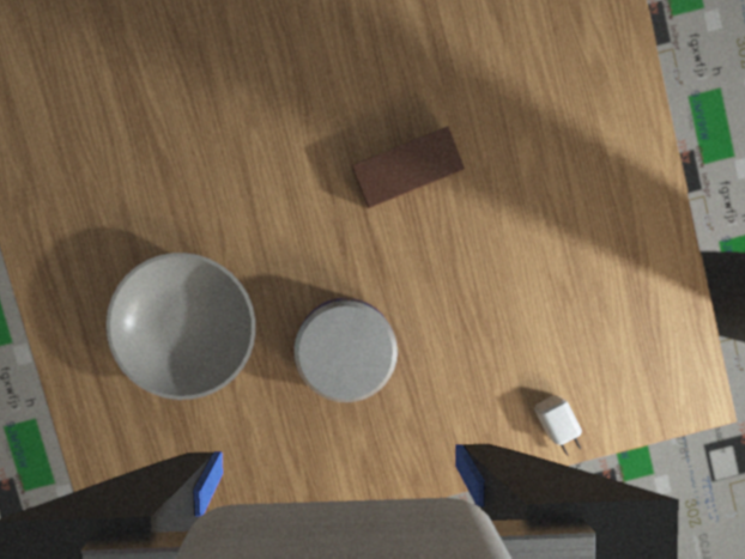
How far left/right must the TCP travel to sit in line with the can? Answer in inches.
Answer: Right: 0.3 inches
Alignment to the block, two components please: lateral and vertical. Answer in inches.
Answer: Right: 2.4 inches; up: 4.7 inches
Give me the side offset to the bowl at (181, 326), measured from the fingertips. Answer in inches.
Answer: Left: 5.3 inches
How far ahead of the fingertips is the charger, measured along the gripper's pointing direction? Answer in inches.
Answer: 11.4 inches
What is the distance that the fingertips are from the spot at (67, 323)? Answer in inches.
Answer: 15.5 inches
What advance is still needed to bring the fingertips level with the can? Answer in inches.
Answer: 11.0 inches
To center the spot at (595, 296) on the gripper's axis, what sideways and vertical motion is required? Answer in inches.
Answer: Right: 9.1 inches; up: 0.4 inches
